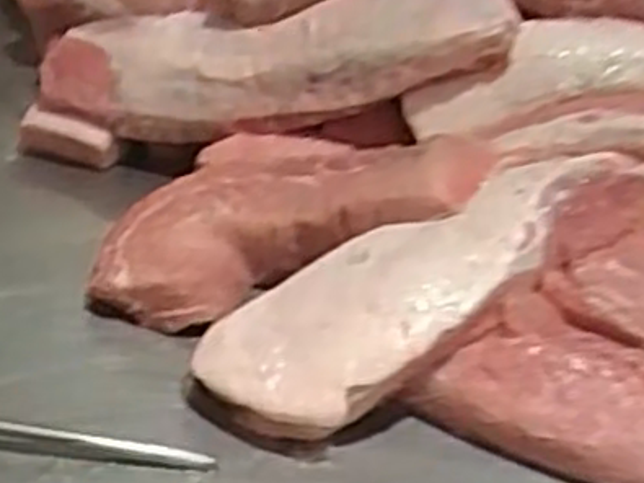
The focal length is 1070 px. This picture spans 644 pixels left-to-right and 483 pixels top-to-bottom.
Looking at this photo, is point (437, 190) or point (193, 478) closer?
point (193, 478)

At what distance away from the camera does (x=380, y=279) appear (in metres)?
0.797

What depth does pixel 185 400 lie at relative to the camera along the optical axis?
2.626 ft

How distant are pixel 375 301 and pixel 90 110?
398 millimetres

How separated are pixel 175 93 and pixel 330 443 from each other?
1.322 feet

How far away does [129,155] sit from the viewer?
105.3 centimetres

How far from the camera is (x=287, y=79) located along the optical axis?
0.998 metres

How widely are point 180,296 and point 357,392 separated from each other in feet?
0.561

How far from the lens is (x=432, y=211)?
858mm

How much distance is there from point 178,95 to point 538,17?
0.348 metres

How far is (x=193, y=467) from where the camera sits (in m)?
0.737

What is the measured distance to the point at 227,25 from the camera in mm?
1043

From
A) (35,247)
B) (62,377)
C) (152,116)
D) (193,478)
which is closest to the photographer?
(193,478)

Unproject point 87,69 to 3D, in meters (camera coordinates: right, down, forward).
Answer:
(-0.230, -0.169, 1.028)

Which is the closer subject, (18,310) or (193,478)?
(193,478)

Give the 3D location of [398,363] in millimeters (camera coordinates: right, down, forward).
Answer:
(53, 85, 765)

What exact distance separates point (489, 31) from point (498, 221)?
0.647 ft

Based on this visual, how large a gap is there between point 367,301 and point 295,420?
0.328 feet

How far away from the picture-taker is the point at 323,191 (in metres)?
0.919

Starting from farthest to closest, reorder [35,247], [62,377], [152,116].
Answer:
1. [152,116]
2. [35,247]
3. [62,377]

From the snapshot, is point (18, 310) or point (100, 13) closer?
point (18, 310)

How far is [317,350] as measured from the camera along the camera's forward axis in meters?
0.775

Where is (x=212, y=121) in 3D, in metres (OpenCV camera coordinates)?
(-0.106, -0.116, 1.024)
